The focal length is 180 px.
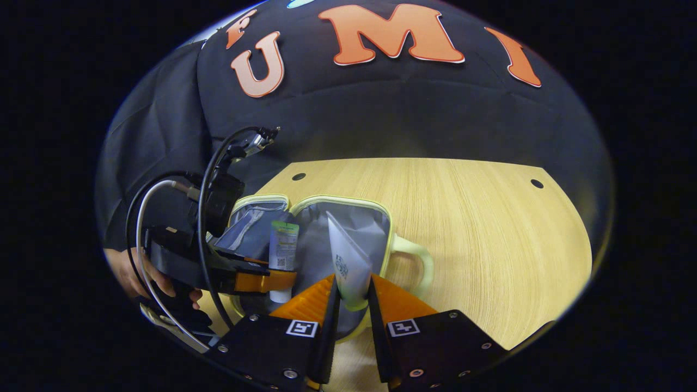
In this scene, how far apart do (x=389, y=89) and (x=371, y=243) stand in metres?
0.465

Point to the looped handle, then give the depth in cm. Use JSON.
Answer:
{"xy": [419, 261], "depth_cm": 28.2}

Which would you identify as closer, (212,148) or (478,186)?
(478,186)

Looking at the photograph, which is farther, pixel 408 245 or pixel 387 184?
pixel 387 184

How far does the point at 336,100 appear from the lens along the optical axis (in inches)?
18.01

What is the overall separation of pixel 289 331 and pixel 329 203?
289 millimetres

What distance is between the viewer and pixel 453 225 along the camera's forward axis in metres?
0.325

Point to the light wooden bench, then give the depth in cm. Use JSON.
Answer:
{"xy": [479, 228], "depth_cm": 30.0}

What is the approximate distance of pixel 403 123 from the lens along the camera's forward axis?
0.471 metres

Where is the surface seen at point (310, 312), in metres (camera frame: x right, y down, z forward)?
(-0.022, 0.068, 0.091)

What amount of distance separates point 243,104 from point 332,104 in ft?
1.289

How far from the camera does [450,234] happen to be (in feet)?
1.019

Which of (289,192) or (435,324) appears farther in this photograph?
(289,192)

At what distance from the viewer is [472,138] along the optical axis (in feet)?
1.368

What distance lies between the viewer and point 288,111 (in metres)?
0.528

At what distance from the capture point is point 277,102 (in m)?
0.498

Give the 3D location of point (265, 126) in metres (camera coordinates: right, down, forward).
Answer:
(-0.335, -0.406, 0.606)

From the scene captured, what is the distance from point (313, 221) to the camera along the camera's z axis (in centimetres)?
34.6

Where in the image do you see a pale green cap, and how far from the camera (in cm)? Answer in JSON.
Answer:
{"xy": [354, 304], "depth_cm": 12.8}

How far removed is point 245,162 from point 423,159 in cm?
76.2
